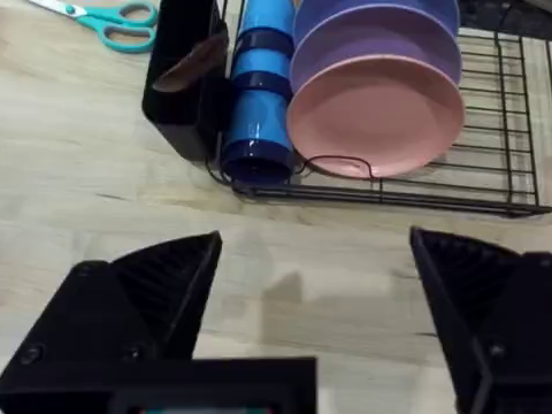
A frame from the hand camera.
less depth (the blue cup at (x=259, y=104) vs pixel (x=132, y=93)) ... the blue cup at (x=259, y=104)
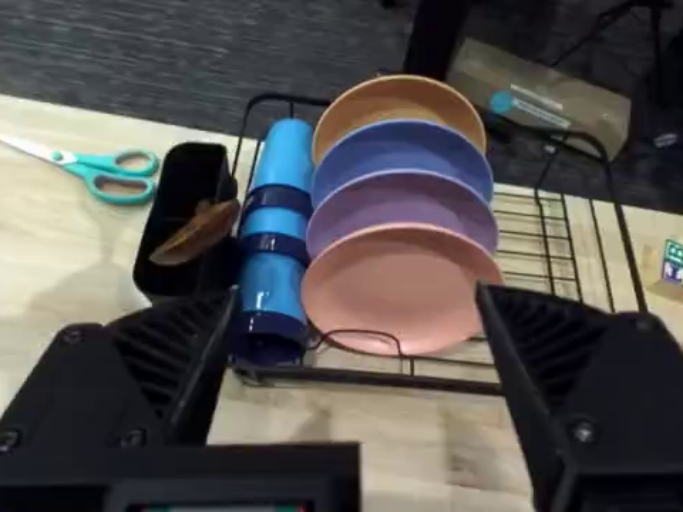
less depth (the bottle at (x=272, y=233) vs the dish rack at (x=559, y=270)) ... the bottle
